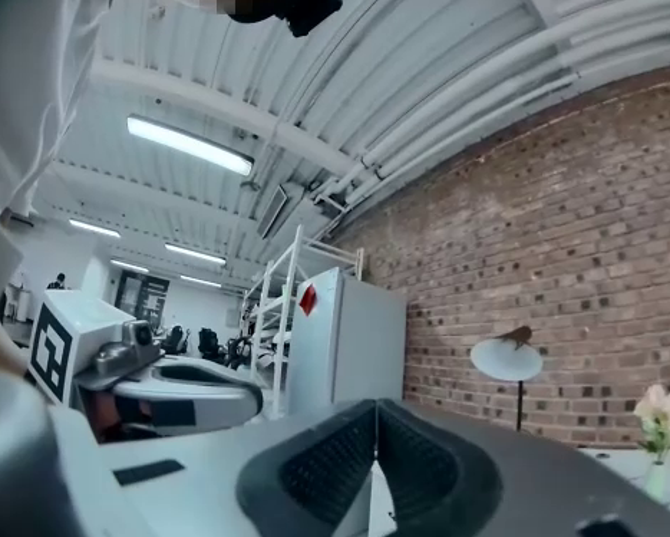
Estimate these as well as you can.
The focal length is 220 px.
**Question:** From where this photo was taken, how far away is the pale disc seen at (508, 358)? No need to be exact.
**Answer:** approx. 1 foot

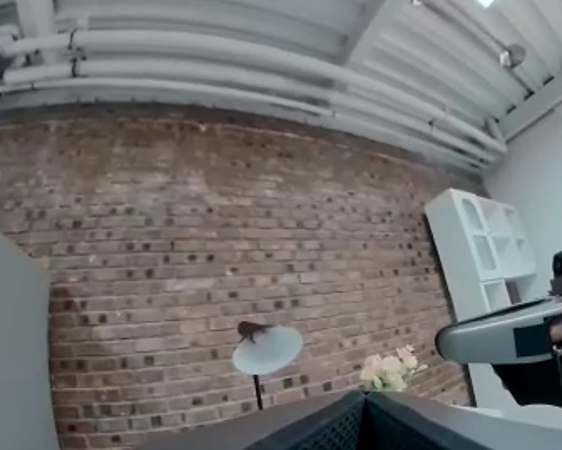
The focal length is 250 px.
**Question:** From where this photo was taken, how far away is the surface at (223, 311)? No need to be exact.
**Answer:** approx. 4 feet

